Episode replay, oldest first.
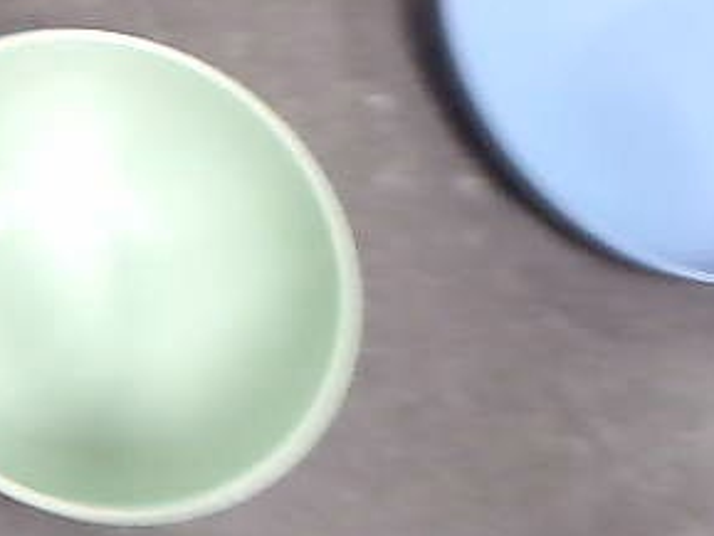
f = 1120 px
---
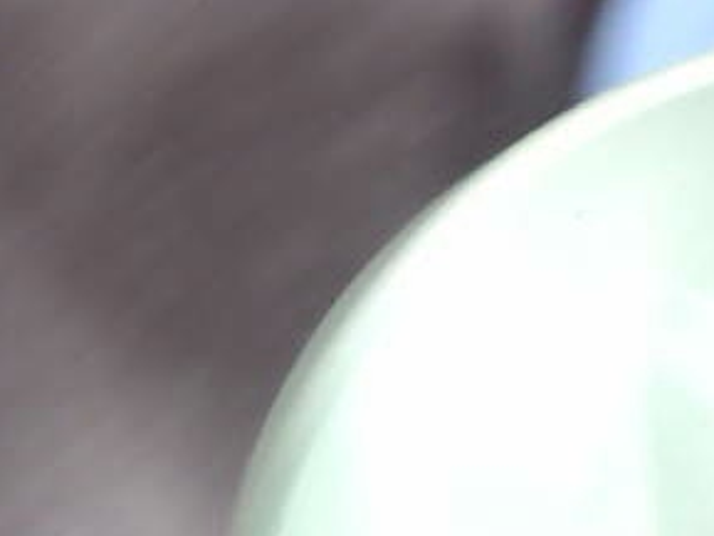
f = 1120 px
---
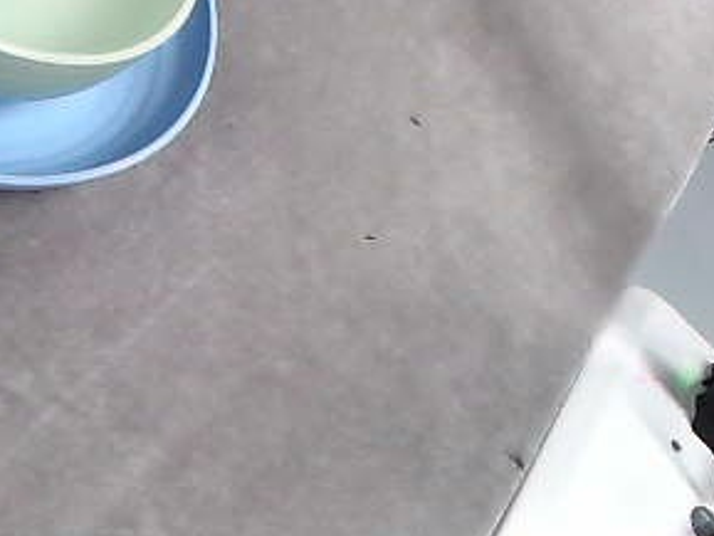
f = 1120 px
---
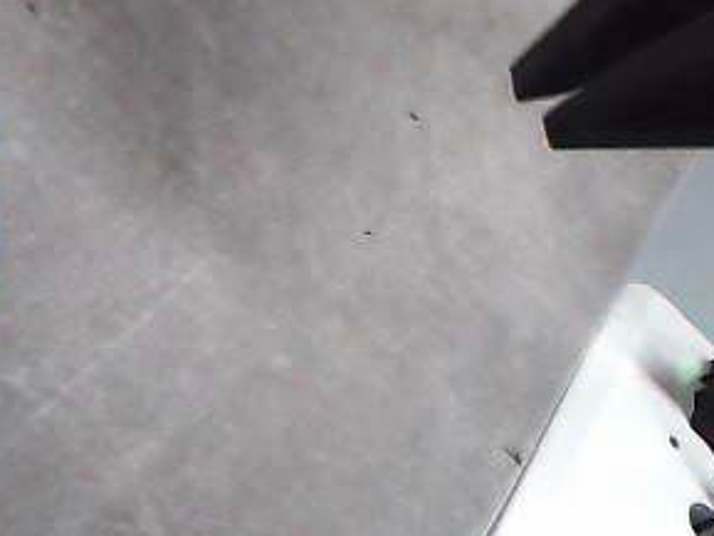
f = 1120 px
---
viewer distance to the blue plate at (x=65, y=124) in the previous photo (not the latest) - 38 centimeters
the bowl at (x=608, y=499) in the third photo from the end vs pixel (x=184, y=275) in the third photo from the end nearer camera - the bowl at (x=608, y=499) in the third photo from the end
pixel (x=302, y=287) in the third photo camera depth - 42 centimeters
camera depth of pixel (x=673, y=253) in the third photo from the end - 15 centimeters
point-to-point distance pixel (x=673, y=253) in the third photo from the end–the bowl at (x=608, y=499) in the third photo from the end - 4 centimeters
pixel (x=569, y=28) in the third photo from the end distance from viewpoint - 31 centimeters
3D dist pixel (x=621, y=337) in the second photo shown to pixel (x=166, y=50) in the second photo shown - 16 centimeters
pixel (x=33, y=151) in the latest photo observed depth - 37 centimeters
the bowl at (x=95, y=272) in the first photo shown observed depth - 34 centimeters
